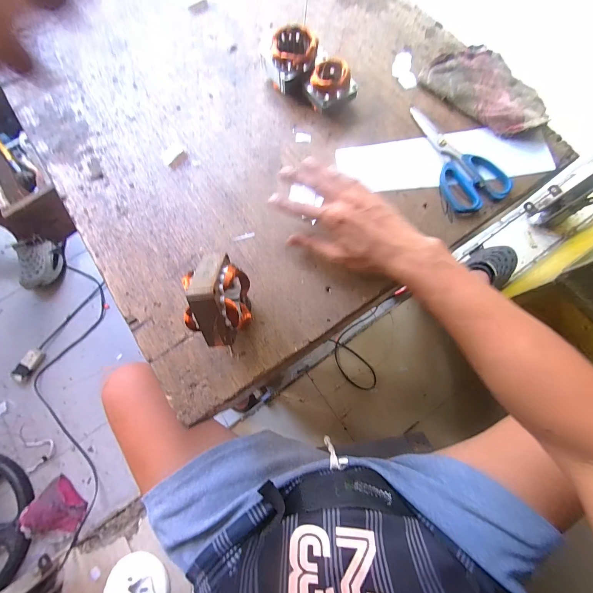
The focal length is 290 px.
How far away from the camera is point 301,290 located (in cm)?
36.5

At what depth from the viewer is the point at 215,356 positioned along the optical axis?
1.143 ft

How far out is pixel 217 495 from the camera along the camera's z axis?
0.415 meters

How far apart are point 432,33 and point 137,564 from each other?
127.6cm

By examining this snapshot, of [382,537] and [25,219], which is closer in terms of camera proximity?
[382,537]

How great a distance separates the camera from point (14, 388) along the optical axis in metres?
1.001

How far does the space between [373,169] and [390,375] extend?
576 mm

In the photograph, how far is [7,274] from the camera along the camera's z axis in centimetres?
118.9

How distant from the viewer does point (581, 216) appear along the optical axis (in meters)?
0.957

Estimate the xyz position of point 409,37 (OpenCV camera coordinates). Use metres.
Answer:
(0.183, -0.420, 0.470)

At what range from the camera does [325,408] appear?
78.8 cm

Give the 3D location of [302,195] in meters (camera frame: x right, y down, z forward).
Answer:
(0.008, -0.136, 0.392)

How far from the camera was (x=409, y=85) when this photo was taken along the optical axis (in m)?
0.443

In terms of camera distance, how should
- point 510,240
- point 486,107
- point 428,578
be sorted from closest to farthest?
point 428,578 < point 486,107 < point 510,240

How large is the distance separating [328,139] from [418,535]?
0.521 metres

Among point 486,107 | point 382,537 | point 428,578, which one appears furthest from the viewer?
point 486,107

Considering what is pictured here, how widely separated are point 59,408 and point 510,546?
4.050 feet

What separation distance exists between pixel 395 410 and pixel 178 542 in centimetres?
57.8

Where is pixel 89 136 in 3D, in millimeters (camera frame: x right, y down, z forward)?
(-312, -241, 437)

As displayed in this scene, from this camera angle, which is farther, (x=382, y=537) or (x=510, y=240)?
(x=510, y=240)

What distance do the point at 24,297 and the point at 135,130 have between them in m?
1.029

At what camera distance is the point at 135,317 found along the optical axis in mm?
363
